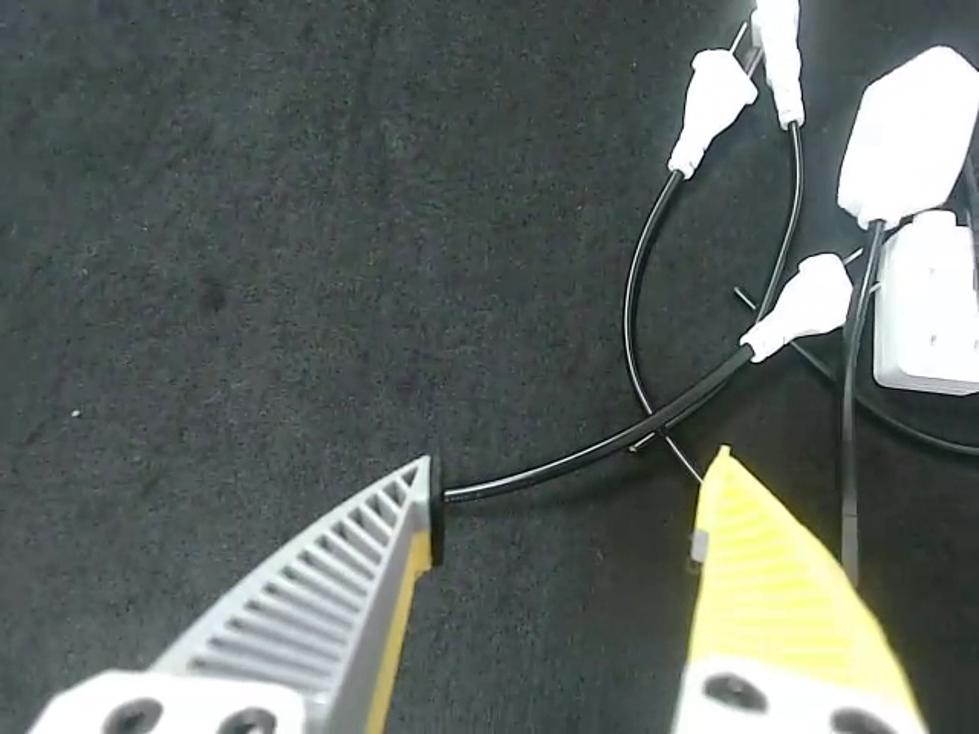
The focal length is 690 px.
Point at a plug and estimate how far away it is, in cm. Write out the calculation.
Position in the image: (811, 306)
Edge pixels: (773, 354), (844, 265)
Apparent size = √((844 - 773)² + (354 - 265)²) = 114 px
True size ≈ 3.3 cm
Depth = focal length · true size / apparent size = 690 · 3.3 / 114 = 20.0 cm
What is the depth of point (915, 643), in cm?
20.1
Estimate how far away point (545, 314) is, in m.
0.221
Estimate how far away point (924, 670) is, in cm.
19.9
